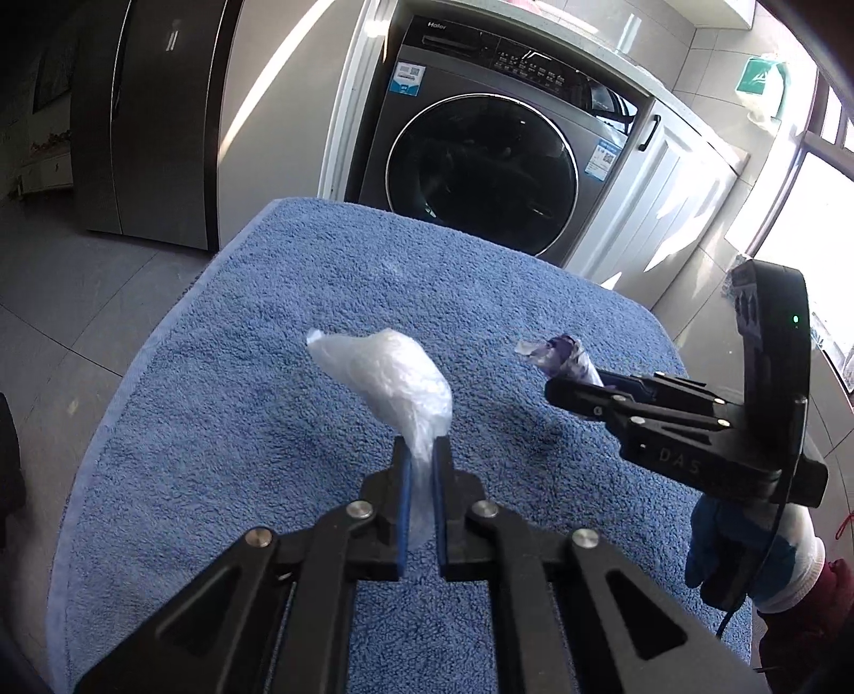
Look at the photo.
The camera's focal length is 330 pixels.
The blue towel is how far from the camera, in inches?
8.2 inches.
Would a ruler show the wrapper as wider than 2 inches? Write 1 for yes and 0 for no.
0
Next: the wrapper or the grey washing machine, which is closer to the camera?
The wrapper.
